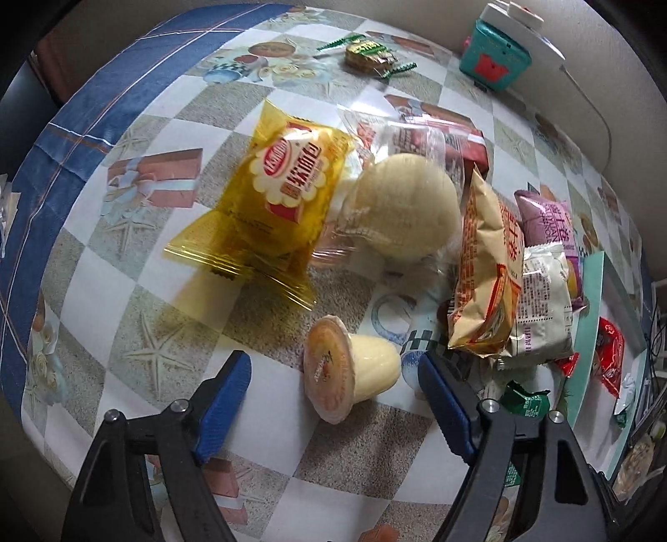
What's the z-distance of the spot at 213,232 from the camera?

4.2 in

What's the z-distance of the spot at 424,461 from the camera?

4.9 in

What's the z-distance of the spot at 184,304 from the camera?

5.0 in

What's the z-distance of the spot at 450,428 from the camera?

2.8 in

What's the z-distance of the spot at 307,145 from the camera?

4.2 in

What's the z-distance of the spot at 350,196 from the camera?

4.7 in

